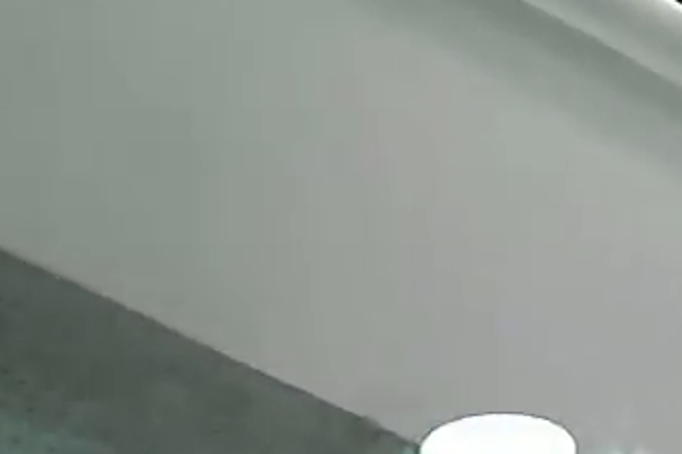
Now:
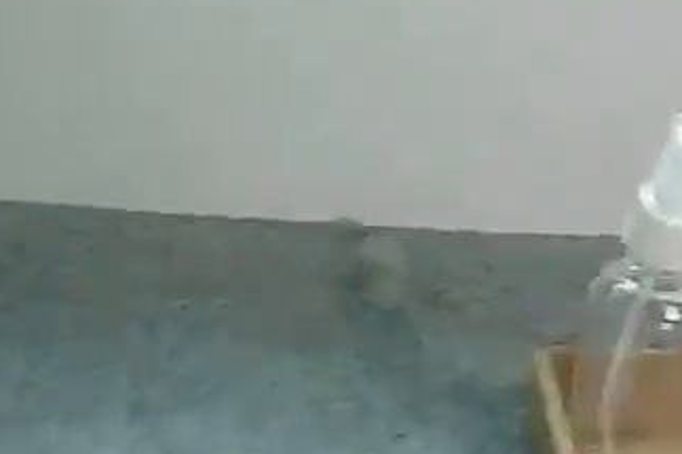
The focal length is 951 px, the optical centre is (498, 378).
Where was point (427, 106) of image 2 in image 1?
[474, 352]
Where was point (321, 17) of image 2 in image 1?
[417, 254]
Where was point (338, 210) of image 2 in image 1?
[363, 406]
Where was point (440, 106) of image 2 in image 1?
[484, 356]
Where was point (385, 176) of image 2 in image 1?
[415, 394]
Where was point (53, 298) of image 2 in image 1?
[94, 395]
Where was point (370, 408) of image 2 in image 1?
out of view
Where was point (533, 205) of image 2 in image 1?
out of view
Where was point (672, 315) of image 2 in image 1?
out of view
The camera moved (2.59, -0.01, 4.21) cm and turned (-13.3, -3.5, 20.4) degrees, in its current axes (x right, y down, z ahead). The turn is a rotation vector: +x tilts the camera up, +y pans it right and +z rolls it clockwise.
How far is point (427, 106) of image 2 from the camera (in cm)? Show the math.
In image 1: (474, 352)
Lens distortion: small
Without the rotation = (474, 352) rotated by (13.3, 3.5, -20.4) degrees = (484, 130)
Disparity in x = 484 - 427 = 57 px
Pixels from centre = 484 - 498 = -14 px
Depth = (focal length · move right - pixels from centre · move ahead) / disparity = (951 · 2.59 - (-14) · 4.21) / 57 = (2463.09 - (-58.94)) / 57 = 2522.03 / 57 = 44.2 cm
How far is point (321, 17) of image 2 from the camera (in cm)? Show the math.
In image 1: (417, 254)
Lens distortion: small
Without the rotation = (417, 254) rotated by (13.3, 3.5, -20.4) degrees = (391, 53)
Disparity in x = 391 - 321 = 70 px
Pixels from centre = 391 - 498 = -107 px
Depth = (focal length · move right - pixels from centre · move ahead) / disparity = (951 · 2.59 - (-107) · 4.21) / 70 = (2463.09 - (-450.47)) / 70 = 2913.56 / 70 = 41.6 cm
